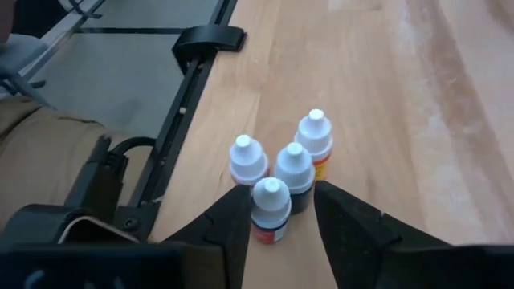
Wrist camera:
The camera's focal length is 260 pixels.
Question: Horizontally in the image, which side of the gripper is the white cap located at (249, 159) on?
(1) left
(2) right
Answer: 1

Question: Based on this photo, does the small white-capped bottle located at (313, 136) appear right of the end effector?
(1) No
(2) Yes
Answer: 2

